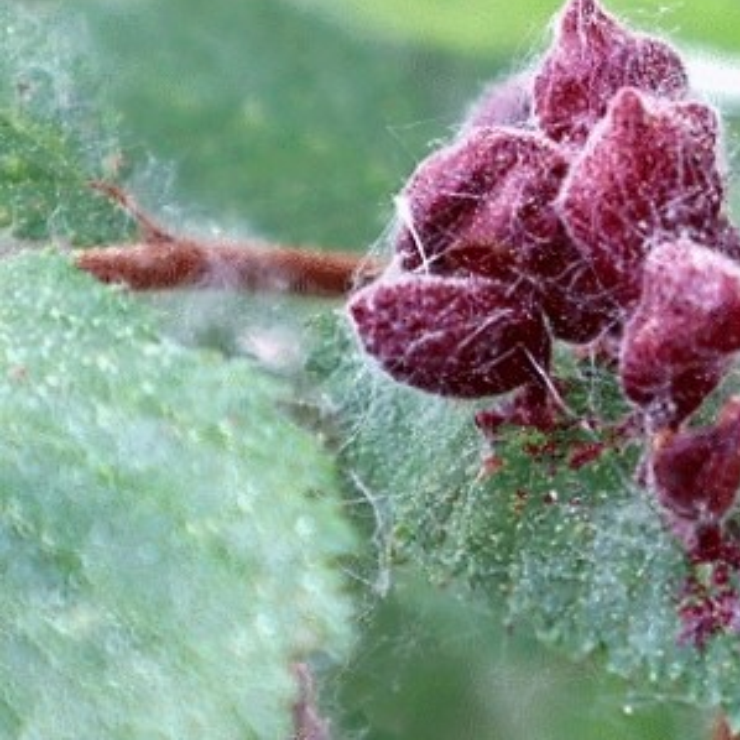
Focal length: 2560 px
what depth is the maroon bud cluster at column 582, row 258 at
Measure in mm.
95 mm, roughly.
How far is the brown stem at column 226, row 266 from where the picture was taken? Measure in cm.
Maybe 11.2 cm.
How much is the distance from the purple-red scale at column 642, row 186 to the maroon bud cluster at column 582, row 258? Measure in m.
approx 0.004 m
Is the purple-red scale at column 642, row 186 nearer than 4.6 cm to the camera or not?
no
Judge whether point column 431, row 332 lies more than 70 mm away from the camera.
yes
